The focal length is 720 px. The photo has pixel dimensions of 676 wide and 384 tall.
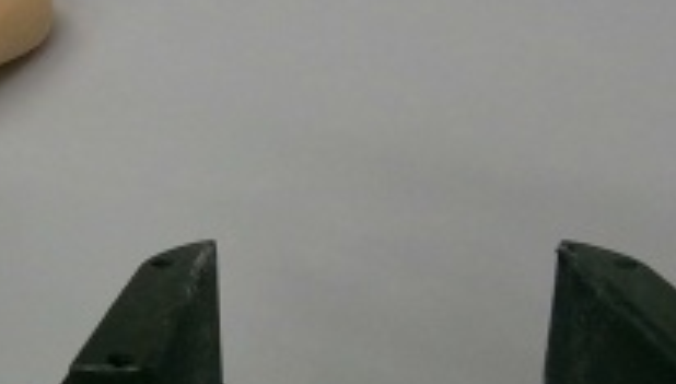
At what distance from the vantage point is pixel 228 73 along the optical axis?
0.20m

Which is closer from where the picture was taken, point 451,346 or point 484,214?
point 451,346

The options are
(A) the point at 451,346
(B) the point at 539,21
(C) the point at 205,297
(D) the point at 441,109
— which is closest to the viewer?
(C) the point at 205,297

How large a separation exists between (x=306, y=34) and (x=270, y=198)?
63mm

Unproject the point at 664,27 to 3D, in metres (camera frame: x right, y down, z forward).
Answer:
(0.096, -0.048, 0.215)

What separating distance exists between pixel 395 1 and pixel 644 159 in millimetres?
89

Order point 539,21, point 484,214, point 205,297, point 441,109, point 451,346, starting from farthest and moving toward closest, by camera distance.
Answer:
point 539,21 → point 441,109 → point 484,214 → point 451,346 → point 205,297

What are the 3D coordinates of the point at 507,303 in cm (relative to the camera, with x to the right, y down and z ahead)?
(3.7, 2.5, 15.5)

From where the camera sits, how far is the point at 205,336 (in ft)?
0.30

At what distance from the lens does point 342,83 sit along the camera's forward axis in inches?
7.94

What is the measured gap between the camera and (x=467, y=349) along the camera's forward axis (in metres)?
0.15

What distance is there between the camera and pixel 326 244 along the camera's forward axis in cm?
16.7

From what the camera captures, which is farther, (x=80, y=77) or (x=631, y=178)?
(x=80, y=77)

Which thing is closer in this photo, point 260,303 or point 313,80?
point 260,303

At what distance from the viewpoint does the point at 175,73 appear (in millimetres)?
207

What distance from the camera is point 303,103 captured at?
0.20 meters

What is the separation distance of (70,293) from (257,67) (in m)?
0.08

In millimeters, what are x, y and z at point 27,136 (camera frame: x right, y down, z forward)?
(-83, -15, 192)

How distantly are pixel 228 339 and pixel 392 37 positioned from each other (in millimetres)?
107

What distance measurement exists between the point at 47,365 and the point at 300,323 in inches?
2.14

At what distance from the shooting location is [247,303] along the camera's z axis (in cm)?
15.7

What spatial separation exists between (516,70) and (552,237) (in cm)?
5.8

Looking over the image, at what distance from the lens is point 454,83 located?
201 mm
